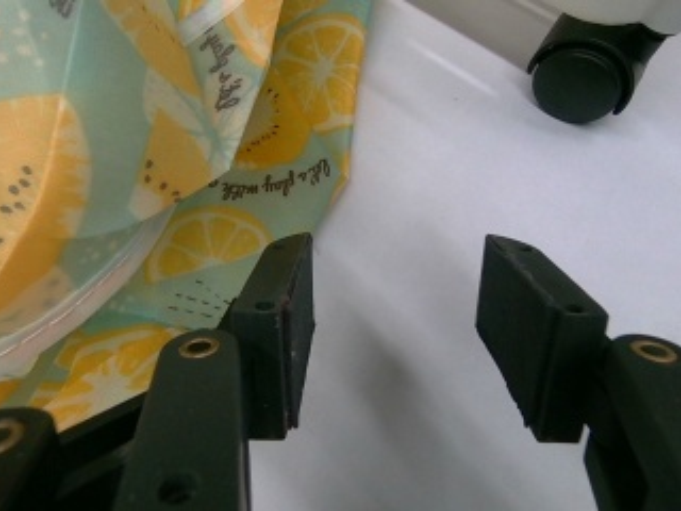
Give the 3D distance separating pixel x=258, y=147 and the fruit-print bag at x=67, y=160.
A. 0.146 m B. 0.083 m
B
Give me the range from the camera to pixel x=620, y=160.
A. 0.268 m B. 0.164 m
B
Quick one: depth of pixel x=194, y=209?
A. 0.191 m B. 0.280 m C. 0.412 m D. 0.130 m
D
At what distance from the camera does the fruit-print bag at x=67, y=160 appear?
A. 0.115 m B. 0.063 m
B
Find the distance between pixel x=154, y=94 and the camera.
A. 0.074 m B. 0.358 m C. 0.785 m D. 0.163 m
A
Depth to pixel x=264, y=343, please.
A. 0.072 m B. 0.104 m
A
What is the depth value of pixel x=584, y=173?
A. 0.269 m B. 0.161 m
B
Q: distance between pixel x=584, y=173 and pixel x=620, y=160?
0.016 m
